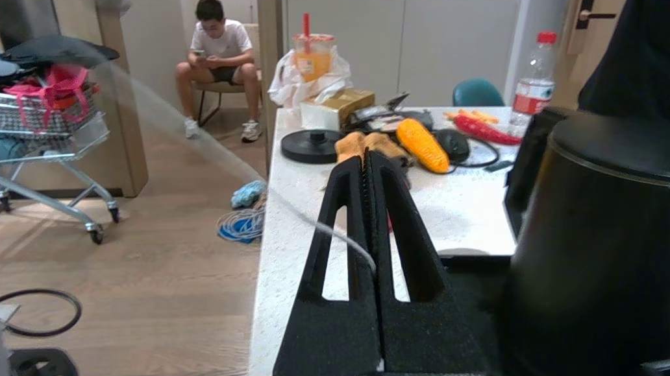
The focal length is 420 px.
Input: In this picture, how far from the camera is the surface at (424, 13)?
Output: Approximately 1.81 m
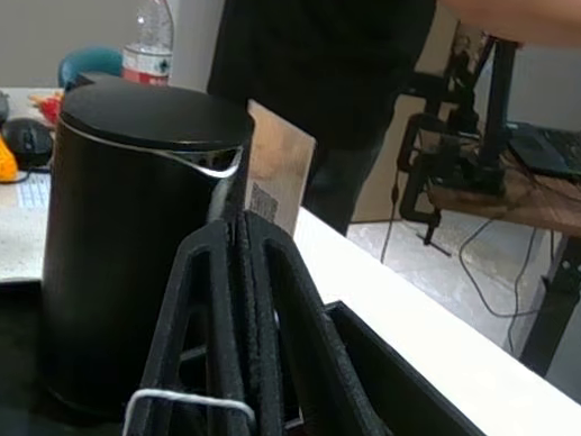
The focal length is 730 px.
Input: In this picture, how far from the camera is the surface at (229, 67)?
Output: Approximately 1.10 m
